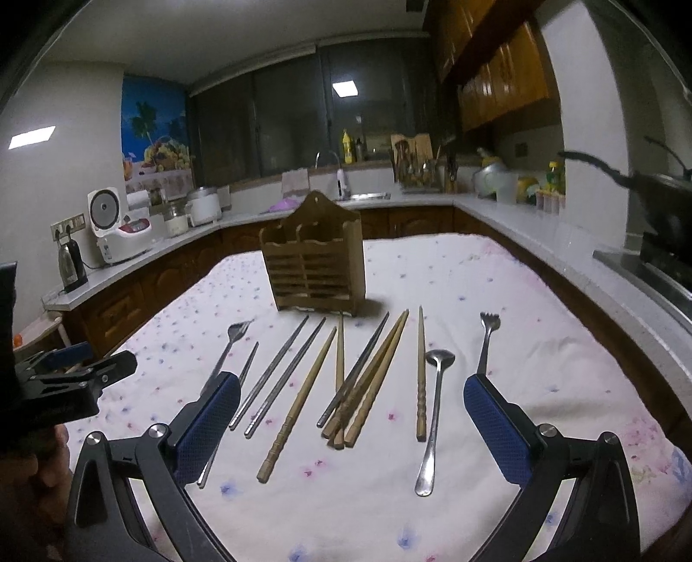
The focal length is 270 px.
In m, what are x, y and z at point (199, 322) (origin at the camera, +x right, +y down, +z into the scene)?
(-0.275, 0.047, 0.428)

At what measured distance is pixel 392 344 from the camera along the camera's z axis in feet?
1.059

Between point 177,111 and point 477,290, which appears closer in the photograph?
point 477,290

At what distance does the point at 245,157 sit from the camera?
200.6cm

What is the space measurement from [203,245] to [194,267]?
15.7 centimetres

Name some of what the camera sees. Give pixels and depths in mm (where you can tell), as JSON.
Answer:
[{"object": "rice cooker", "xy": [117, 225]}, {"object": "small fork", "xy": [487, 342], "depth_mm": 298}, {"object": "spoon", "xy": [427, 472], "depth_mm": 166}, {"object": "wooden two-compartment utensil holder", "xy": [314, 268], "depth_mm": 389}, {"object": "kettle", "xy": [72, 263]}, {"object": "large fork", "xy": [227, 346], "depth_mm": 353}]

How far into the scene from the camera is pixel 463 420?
204mm

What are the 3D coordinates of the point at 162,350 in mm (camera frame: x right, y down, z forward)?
(-310, 88, 352)

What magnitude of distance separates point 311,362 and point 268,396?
0.069m

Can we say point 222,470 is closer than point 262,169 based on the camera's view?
Yes

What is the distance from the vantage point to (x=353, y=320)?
39.1 cm

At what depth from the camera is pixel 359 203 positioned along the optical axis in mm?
1397

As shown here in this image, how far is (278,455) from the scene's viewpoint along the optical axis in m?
0.194

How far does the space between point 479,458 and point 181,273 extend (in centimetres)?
148.8

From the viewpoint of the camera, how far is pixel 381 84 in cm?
161.8

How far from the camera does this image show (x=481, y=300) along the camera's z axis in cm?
39.1

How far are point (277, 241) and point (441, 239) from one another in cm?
45.2

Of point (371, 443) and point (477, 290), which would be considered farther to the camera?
point (477, 290)
